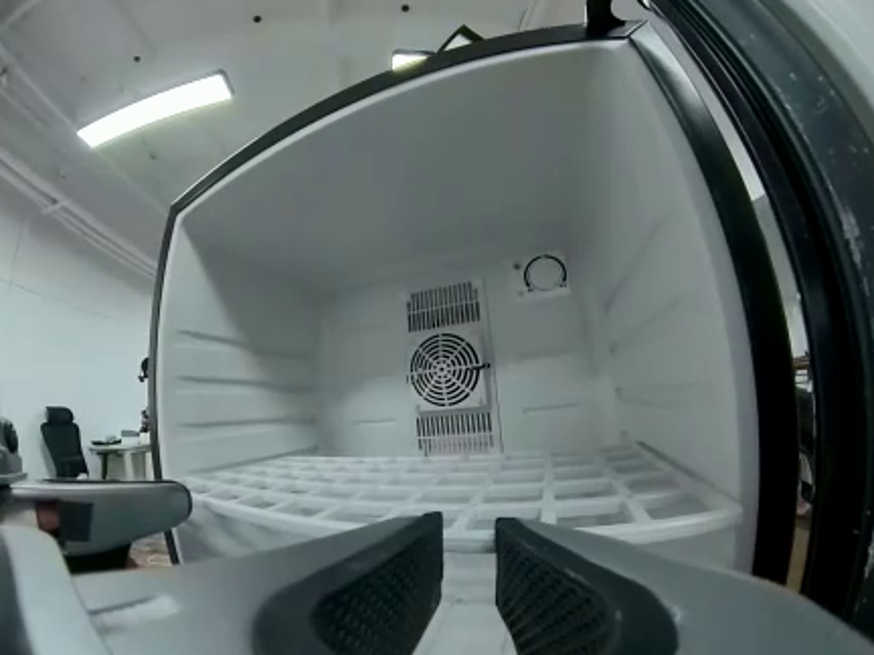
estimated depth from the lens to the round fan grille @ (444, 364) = 339 mm
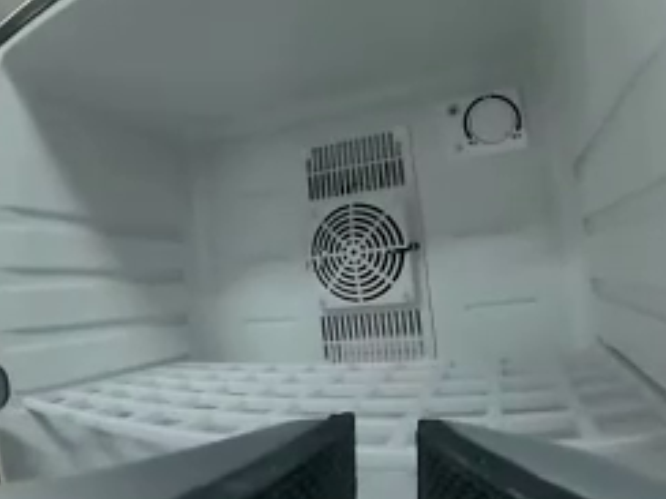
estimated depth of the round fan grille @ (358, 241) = 340 mm
